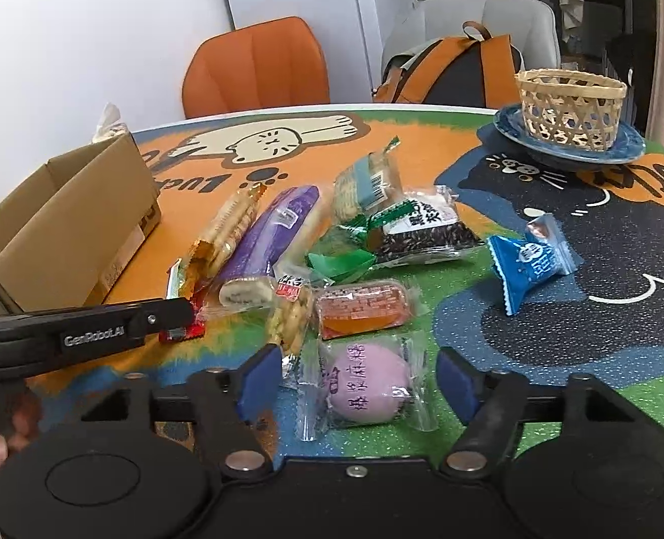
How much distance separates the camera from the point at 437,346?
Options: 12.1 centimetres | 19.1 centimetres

19.1 centimetres

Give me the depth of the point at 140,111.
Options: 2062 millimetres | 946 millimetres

946 millimetres

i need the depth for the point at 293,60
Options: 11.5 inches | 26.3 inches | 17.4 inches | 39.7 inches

39.7 inches

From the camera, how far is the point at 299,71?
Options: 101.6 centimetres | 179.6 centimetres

101.6 centimetres

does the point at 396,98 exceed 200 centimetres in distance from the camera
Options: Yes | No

No

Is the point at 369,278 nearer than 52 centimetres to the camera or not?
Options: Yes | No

Yes

